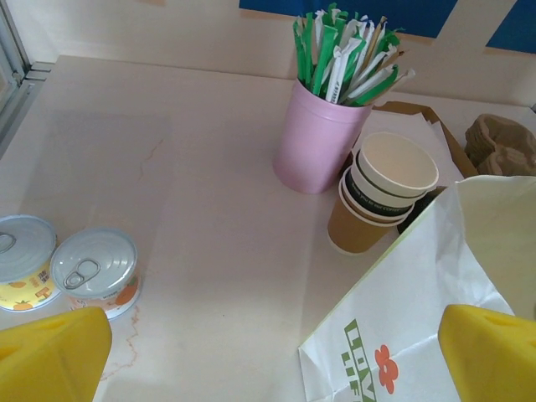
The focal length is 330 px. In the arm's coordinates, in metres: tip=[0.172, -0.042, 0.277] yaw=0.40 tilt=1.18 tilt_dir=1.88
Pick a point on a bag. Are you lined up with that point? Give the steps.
Bag: pixel (402, 310)
Going straight down, the gripper lands: below the picture
Gap right in the picture ≈ 0.082 m
Gap up in the picture ≈ 0.036 m
Picture right, in the arm's axes = (cos(yaw), sin(yaw)) = (cos(0.40), sin(0.40)) = (0.921, 0.389)
Picture up, in the arm's axes = (-sin(yaw), cos(yaw)) = (-0.389, 0.921)
Move = gap right × picture right + gap up × picture up = 0.082 × (0.921, 0.389) + 0.036 × (-0.389, 0.921) = (0.062, 0.065) m
Goal = tip + move = (0.172, -0.042) + (0.062, 0.065) = (0.234, 0.023) m
Length of the move = √(0.062² + 0.065²) = 0.090 m
Lined up (within 0.02 m)? 0.090 ≥ 0.02, so no
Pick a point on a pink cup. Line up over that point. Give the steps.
Pink cup: pixel (316, 138)
Going straight down, the gripper lands: below the picture
Gap right in the picture ≈ 0.093 m
Gap up in the picture ≈ 0.306 m
Picture right, in the arm's axes = (cos(yaw), sin(yaw)) = (cos(0.40), sin(0.40)) = (0.921, 0.389)
Picture up, in the arm's axes = (-sin(yaw), cos(yaw)) = (-0.389, 0.921)
Move = gap right × picture right + gap up × picture up = 0.093 × (0.921, 0.389) + 0.306 × (-0.389, 0.921) = (-0.033, 0.318) m
Goal = tip + move = (0.172, -0.042) + (-0.033, 0.318) = (0.139, 0.276) m
Length of the move = √((-0.033)² + 0.318²) = 0.320 m
Already lined up (within 0.02 m)? 0.320 ≥ 0.02, so no
